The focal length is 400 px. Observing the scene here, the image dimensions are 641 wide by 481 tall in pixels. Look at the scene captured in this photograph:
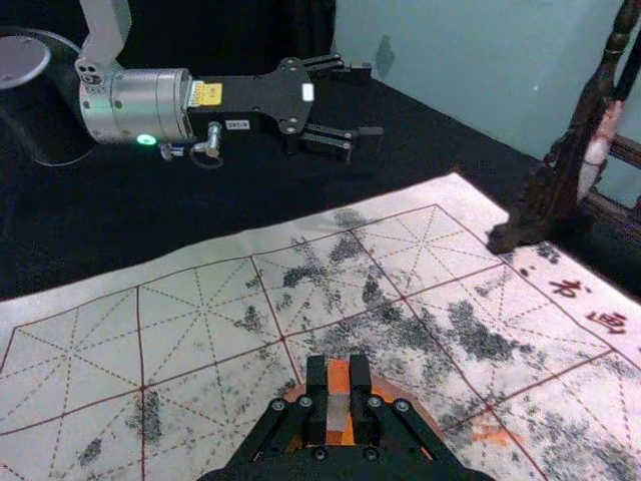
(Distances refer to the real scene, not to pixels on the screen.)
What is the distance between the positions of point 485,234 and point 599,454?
193 millimetres

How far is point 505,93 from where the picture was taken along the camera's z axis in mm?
478

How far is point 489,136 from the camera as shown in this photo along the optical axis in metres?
0.517

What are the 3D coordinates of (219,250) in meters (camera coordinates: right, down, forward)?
(-0.091, 0.009, 0.368)

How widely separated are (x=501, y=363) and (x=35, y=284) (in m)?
0.382

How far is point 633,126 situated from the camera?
358 millimetres

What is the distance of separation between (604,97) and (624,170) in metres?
0.146

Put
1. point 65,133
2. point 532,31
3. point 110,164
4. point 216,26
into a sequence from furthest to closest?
point 216,26 → point 110,164 → point 532,31 → point 65,133

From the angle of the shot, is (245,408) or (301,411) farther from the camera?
(245,408)

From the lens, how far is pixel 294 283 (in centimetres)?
32.8

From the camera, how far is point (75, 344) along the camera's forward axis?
0.292 metres

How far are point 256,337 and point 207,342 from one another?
0.036m

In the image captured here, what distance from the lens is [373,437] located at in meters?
0.144

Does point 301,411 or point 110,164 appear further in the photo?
point 110,164

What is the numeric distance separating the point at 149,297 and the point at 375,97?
0.503 metres

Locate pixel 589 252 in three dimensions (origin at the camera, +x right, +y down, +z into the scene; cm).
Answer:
(22.9, 0.9, 33.0)

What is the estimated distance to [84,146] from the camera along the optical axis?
31.6 cm

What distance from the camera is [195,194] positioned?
0.448 metres

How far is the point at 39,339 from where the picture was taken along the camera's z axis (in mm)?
298

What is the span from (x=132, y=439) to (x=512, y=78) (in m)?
0.516

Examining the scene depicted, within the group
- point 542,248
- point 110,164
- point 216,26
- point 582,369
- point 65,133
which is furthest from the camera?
point 216,26

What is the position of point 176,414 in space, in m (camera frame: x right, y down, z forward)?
(-0.088, 0.108, 0.244)

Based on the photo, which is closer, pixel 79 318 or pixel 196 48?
pixel 79 318
